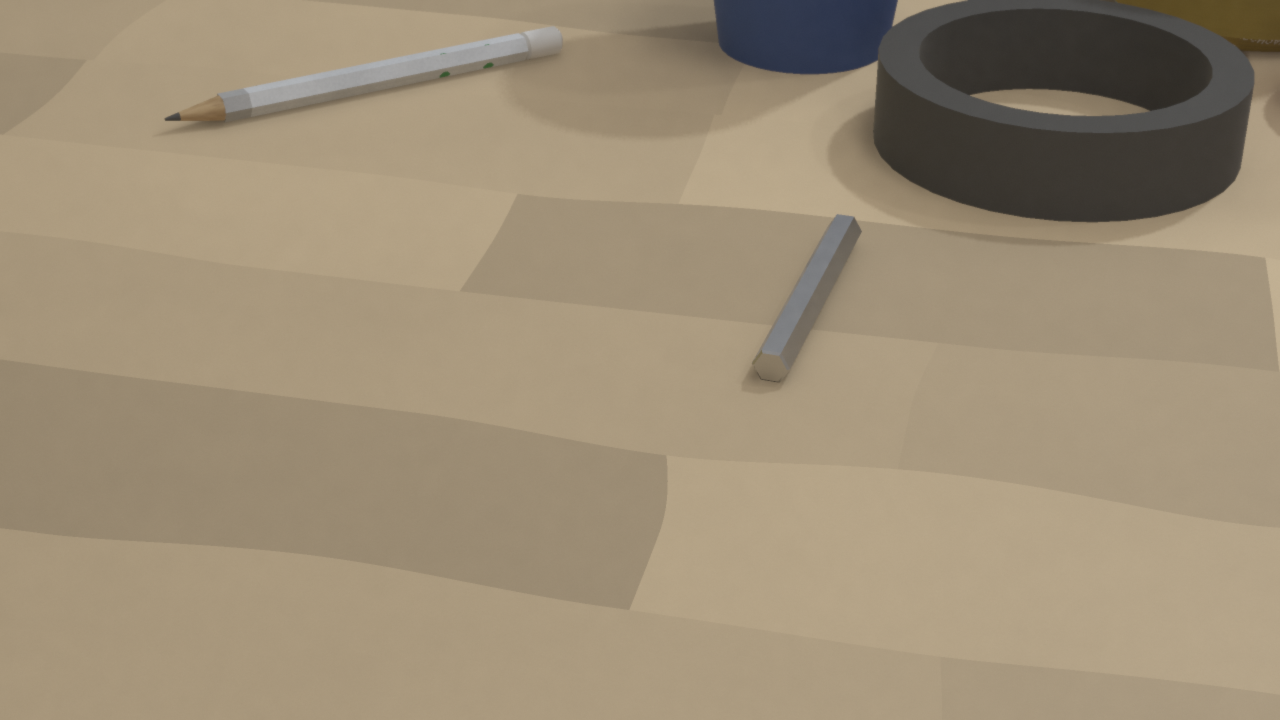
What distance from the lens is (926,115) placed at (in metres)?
0.531

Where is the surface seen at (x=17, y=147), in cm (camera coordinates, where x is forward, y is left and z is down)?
(55.8, 16.5, -5.6)

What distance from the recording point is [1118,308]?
1.587 ft

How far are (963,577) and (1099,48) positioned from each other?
244mm

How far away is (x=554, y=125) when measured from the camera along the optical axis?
0.573 m

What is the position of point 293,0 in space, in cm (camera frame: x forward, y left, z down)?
(65.7, 10.8, -11.2)

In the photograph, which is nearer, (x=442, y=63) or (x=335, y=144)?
(x=335, y=144)

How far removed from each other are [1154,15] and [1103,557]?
0.234 metres

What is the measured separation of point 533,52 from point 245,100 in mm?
88

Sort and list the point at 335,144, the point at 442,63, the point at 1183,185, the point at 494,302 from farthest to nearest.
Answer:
the point at 442,63 → the point at 335,144 → the point at 1183,185 → the point at 494,302

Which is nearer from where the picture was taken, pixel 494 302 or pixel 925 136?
pixel 494 302

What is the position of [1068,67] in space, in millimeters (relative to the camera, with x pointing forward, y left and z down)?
(593, -121, -82)

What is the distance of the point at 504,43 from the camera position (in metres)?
0.607

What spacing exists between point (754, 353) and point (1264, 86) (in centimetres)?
21.9

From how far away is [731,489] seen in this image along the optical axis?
0.416 metres

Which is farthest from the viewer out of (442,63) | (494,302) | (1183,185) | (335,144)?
(442,63)

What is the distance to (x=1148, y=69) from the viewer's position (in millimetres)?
581

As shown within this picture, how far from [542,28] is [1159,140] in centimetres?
19.0

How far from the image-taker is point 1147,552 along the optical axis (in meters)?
0.398

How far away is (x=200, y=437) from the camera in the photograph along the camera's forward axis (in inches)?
17.01

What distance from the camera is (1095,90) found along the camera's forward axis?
594 millimetres

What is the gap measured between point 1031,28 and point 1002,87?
0.019m
